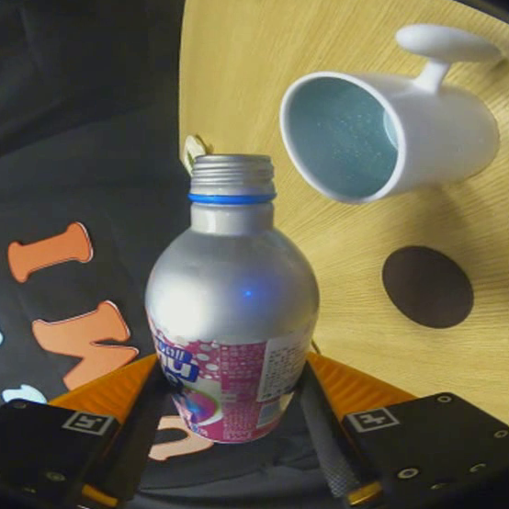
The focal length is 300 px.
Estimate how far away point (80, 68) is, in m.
0.549
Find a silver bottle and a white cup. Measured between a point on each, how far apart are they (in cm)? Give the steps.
Silver bottle: pixel (232, 296), depth ≈ 8.9 cm
White cup: pixel (436, 146), depth ≈ 7.5 cm
Gap in the image plane ≈ 8.8 cm
Depth gap = 8.9 - 7.5 = 1.4 cm
Straight-line distance = √(gap in the image plane² + depth gap²) = √(8.8² + 1.4²) = 8.9 cm
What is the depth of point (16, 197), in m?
0.693
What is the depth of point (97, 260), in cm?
72.2
